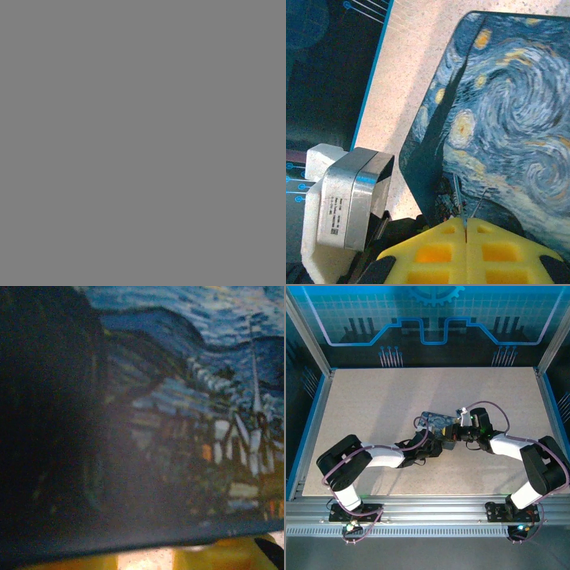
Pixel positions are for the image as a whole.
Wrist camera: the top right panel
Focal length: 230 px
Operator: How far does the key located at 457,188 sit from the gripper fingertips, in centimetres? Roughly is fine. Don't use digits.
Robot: four centimetres
